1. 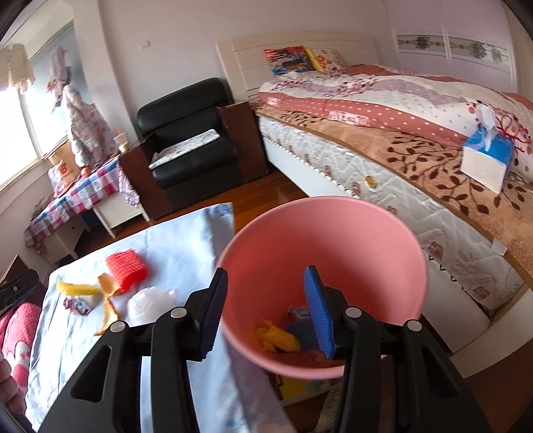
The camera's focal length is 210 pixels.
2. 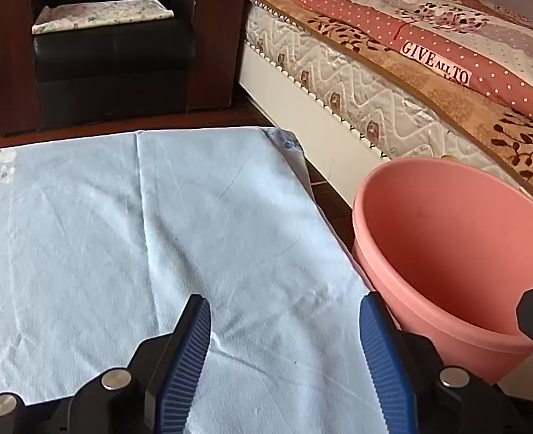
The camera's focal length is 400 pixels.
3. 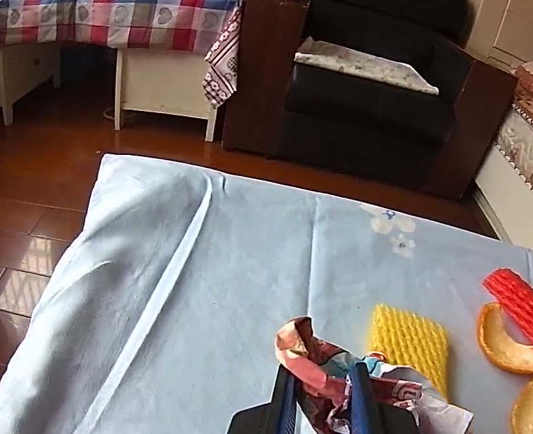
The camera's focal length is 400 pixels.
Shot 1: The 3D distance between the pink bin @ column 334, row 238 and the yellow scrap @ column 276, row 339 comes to 16.9 centimetres.
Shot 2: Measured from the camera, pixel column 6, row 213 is 29.4 centimetres away.
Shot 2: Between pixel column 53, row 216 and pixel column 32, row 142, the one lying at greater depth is pixel column 32, row 142.
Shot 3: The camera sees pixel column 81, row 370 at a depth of 19.2 centimetres.
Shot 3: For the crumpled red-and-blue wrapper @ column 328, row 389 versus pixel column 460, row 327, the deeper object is pixel column 460, row 327.
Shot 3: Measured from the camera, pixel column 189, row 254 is 27.7 centimetres away.
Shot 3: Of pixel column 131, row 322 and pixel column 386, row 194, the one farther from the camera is pixel column 386, row 194.
